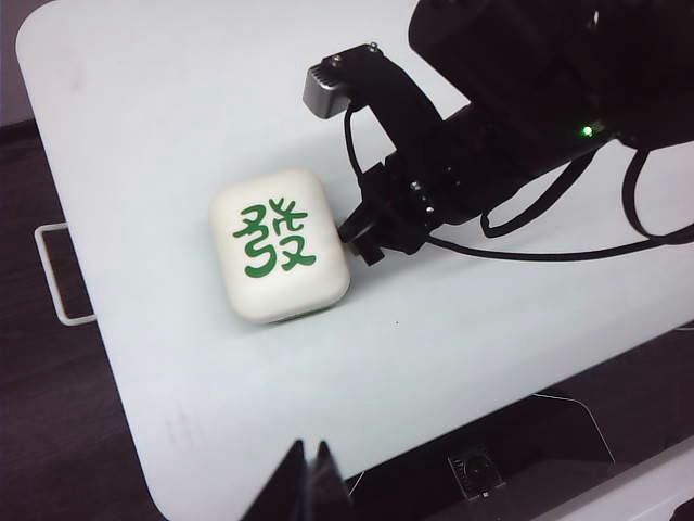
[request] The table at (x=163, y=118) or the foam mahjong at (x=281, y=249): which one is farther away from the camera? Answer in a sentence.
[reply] Measured from the camera, the farther of the table at (x=163, y=118) and the foam mahjong at (x=281, y=249) is the table.
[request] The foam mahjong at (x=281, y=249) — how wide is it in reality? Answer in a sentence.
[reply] The width of the foam mahjong at (x=281, y=249) is 0.084m.
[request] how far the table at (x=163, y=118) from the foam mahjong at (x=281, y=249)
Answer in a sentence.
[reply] In the real scene, the table at (x=163, y=118) and the foam mahjong at (x=281, y=249) are separated by 0.181m, point to point.
